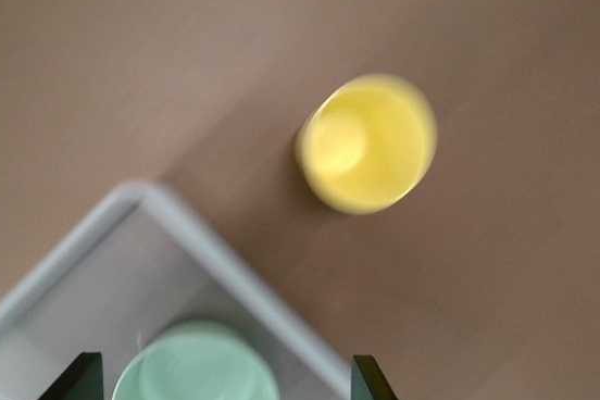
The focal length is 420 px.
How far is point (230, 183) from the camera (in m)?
0.33
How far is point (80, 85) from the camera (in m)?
0.31
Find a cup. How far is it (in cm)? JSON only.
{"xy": [198, 396], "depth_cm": 35.1}
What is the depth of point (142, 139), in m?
0.32
